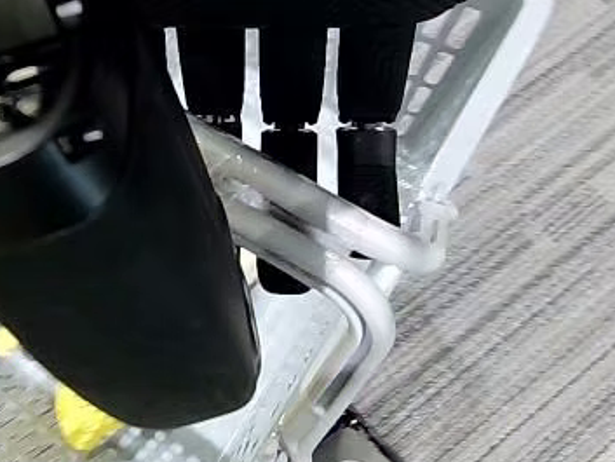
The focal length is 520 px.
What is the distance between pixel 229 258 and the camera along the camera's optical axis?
3.27 inches

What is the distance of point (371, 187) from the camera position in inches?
5.24

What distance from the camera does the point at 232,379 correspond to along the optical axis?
0.098 metres

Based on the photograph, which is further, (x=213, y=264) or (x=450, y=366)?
(x=450, y=366)

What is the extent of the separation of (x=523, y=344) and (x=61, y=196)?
628 mm

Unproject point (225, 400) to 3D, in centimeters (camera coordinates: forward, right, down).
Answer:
(10.2, -1.6, 3.2)

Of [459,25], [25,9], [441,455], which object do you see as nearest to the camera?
[25,9]

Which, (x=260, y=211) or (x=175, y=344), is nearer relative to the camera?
(x=175, y=344)

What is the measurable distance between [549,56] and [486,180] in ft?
0.666

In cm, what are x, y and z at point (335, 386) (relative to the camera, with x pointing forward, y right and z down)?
(16.8, 0.8, 4.8)

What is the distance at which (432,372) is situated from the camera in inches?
23.46

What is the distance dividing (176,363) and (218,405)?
2.5 centimetres

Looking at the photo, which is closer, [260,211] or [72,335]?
[72,335]

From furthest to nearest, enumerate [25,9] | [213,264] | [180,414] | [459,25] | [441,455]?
[441,455] → [459,25] → [180,414] → [213,264] → [25,9]

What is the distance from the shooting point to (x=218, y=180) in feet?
0.358

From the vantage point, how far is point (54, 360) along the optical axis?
7.2cm

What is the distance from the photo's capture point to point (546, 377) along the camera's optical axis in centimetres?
60.3

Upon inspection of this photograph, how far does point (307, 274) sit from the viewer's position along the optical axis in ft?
0.375

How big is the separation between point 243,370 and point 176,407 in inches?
0.53

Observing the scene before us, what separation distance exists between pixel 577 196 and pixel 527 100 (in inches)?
5.32

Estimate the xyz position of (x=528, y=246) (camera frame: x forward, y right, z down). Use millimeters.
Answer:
(638, 254, 16)

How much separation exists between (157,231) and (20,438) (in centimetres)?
36.3

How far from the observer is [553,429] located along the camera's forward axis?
591mm
